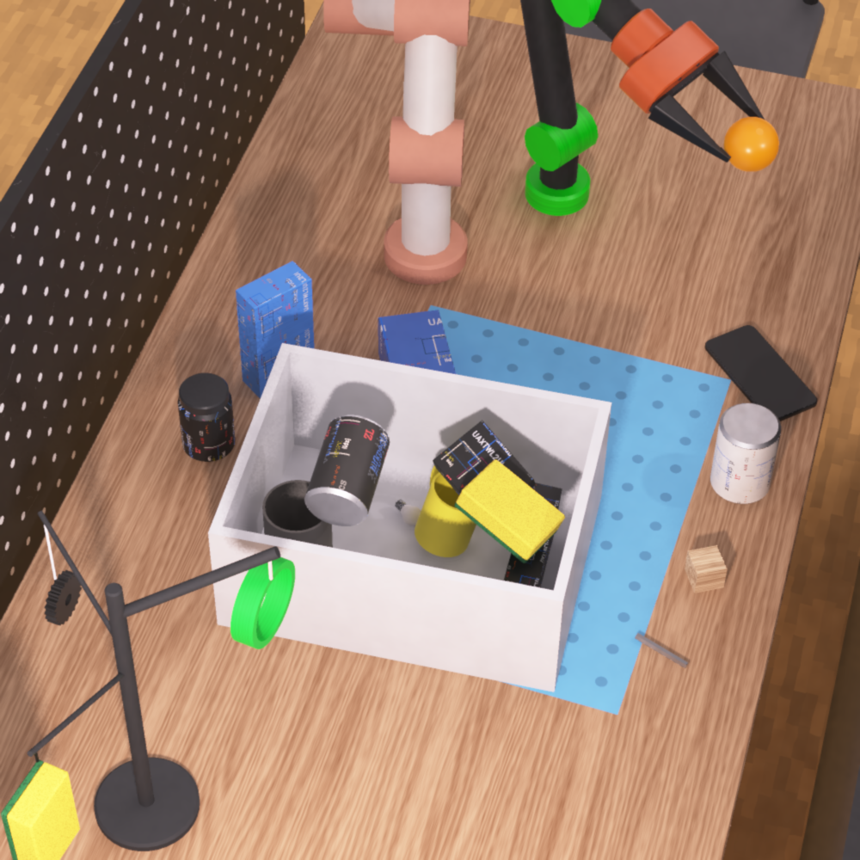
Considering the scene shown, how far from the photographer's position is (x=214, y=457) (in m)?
2.713

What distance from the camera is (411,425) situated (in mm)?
2662

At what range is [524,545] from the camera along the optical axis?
246.1 cm

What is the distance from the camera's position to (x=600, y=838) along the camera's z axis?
7.794 ft

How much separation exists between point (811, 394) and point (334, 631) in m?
0.718

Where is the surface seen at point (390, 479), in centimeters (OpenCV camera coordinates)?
(-4.9, 6.1, 270.5)

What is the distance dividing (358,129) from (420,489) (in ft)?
2.238

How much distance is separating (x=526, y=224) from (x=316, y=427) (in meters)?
0.498

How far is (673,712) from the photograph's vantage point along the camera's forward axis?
2.485 metres

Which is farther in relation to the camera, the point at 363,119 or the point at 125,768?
the point at 363,119

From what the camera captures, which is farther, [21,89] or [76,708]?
[21,89]

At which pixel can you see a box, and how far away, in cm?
[273, 321], 271.1 cm

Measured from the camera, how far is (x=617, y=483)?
2.709 metres

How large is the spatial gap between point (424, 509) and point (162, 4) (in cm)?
73.8

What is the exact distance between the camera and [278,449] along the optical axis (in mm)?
2653

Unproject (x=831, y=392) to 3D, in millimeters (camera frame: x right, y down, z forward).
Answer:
(705, -66, 3856)

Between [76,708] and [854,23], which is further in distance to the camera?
[854,23]

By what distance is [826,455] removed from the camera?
3.759 metres
